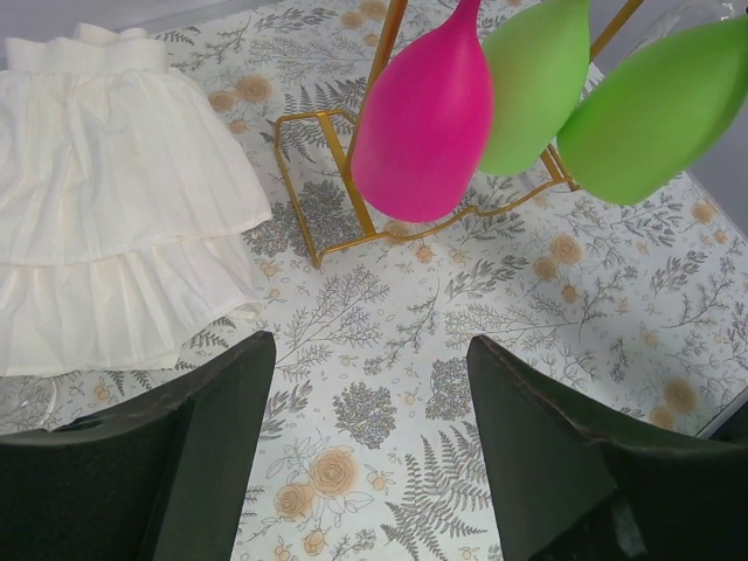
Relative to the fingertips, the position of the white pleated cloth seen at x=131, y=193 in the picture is higher.
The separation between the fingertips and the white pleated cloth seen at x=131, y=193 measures 34.6 cm.
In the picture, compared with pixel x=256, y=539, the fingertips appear higher.
